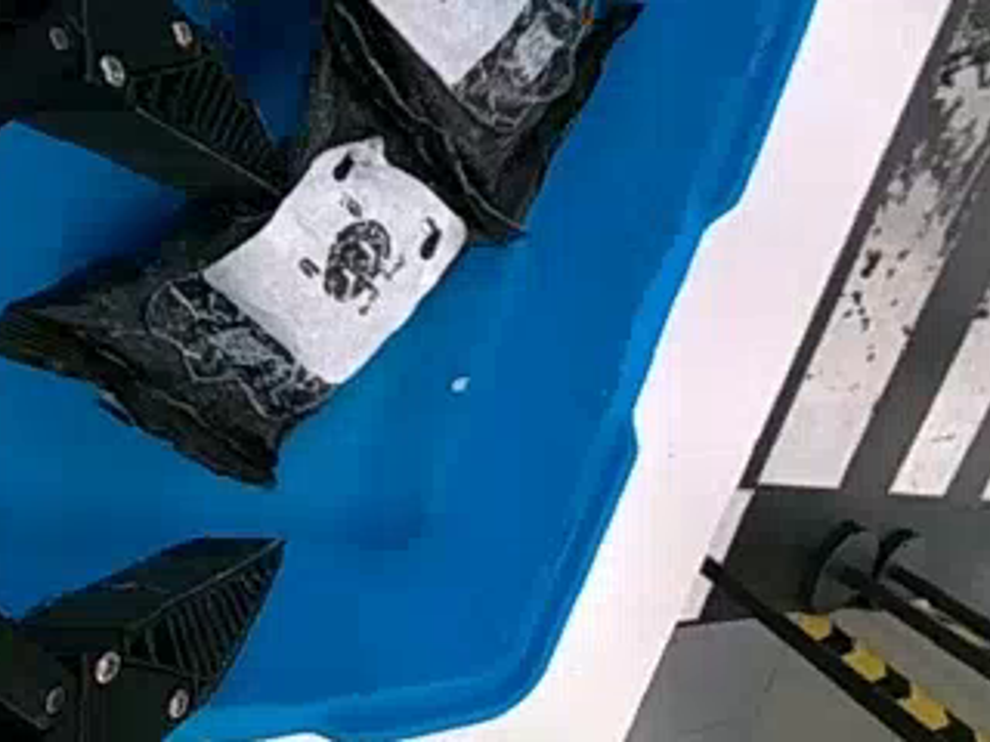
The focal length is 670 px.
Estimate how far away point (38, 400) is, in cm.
20.3
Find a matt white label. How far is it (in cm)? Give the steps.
Pixel: (329, 276)
Endpoints: (270, 333), (416, 183)
Span in pixels = √((416 − 270)² + (333 − 183)²) = 209 px
Real span ≈ 6.2 cm
Distance from the camera = focal length × real span ÷ span in pixels = 670 × 6.2 ÷ 209 = 19.9 cm
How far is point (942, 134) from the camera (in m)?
1.636
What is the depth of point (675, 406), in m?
0.353
